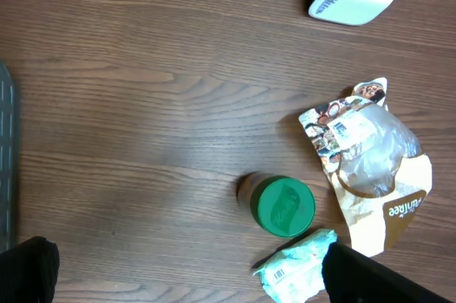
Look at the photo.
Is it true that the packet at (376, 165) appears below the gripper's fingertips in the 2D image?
no
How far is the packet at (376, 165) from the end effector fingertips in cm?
35.8 centimeters
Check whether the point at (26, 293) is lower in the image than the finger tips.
yes
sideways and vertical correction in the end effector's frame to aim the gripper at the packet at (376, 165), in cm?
24.1 centimeters to the right, 9.8 centimeters down
